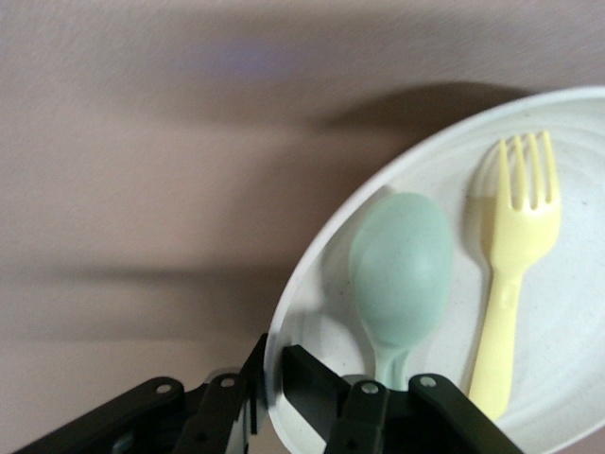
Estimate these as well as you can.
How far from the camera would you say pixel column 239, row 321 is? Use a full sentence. The z-distance from the camera to pixel column 239, row 321 is 16.8 centimetres.
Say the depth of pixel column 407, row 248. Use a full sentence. From the viewpoint of this photo, pixel column 407, row 248 is 13.2 centimetres away.
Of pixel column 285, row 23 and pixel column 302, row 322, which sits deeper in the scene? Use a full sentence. Out of pixel column 285, row 23 and pixel column 302, row 322, the one further from the camera is pixel column 302, row 322.
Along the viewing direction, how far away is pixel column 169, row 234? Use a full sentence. The estimated depth of pixel column 169, row 234 from the camera is 14.4 centimetres.
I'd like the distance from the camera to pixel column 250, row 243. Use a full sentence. Relative to the camera, pixel column 250, row 243 sits at a depth of 15.0 centimetres.
